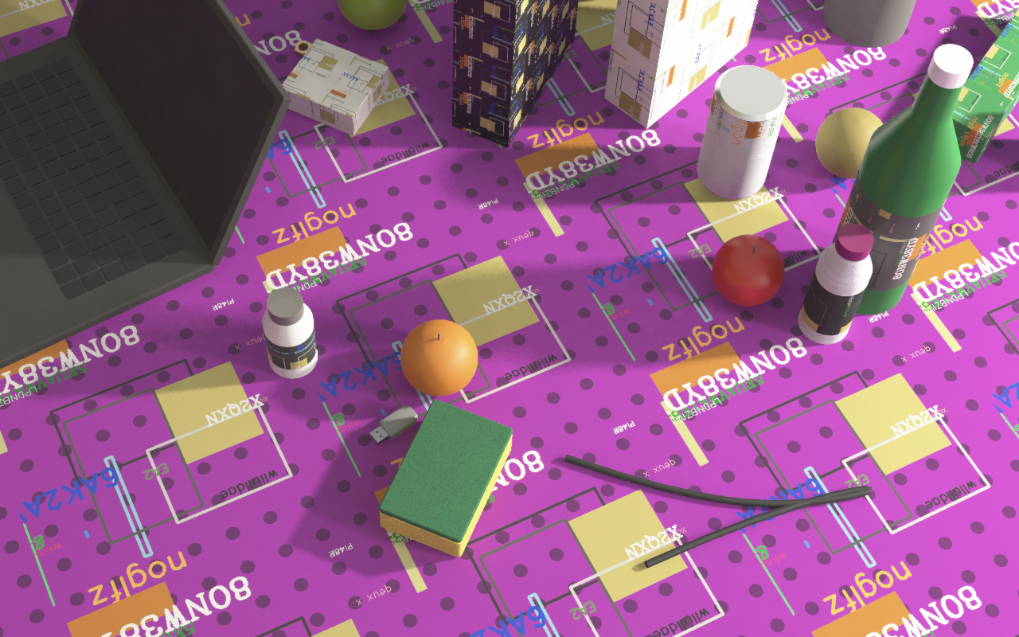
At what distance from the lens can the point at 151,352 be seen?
4.495 feet

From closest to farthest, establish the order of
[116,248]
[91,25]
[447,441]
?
[447,441] < [116,248] < [91,25]

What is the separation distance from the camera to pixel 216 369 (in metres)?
1.363

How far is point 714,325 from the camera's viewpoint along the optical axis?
1.407 metres

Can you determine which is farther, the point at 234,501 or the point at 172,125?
the point at 172,125

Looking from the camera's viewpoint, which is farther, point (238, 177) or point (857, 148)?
point (857, 148)

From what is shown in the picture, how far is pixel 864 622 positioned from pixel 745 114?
0.450 meters

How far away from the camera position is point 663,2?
1385mm

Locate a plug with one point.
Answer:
(394, 424)

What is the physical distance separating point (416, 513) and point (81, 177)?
475 mm

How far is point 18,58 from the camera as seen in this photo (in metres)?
1.530

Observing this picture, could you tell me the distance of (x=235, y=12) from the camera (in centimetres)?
158.9

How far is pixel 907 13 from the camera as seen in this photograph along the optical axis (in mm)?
1571

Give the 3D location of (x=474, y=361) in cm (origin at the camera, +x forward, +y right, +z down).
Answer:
(133.1, -2.9, 3.6)

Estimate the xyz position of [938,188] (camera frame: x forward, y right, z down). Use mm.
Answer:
(1264, 347, -105)

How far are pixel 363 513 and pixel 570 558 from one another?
17.5 cm

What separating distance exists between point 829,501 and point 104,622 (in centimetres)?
59.9

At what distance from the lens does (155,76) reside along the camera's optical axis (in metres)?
1.434

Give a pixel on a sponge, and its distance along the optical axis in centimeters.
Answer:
(446,478), 127.6 centimeters
